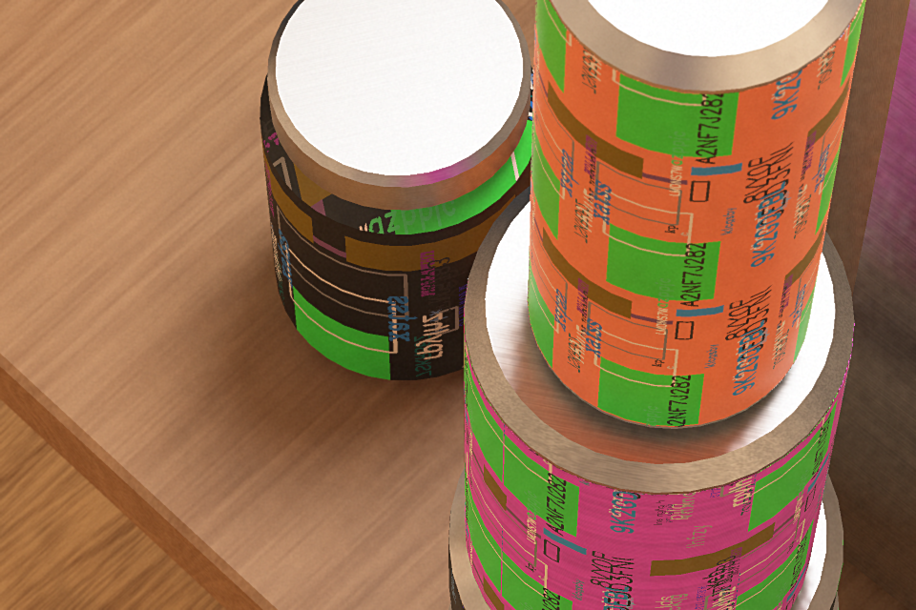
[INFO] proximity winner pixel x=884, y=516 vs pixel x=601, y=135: pixel x=601, y=135
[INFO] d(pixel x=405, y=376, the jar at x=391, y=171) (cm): 9.6
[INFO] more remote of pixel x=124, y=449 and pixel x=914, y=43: pixel x=124, y=449
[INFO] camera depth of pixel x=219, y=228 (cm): 98.3
